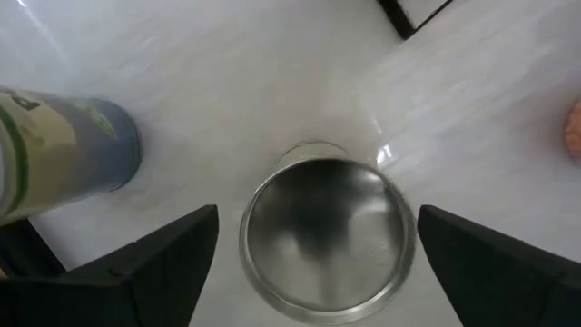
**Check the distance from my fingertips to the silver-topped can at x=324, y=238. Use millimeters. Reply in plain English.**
Measured from the fingertips, the silver-topped can at x=324, y=238 is 8mm away.

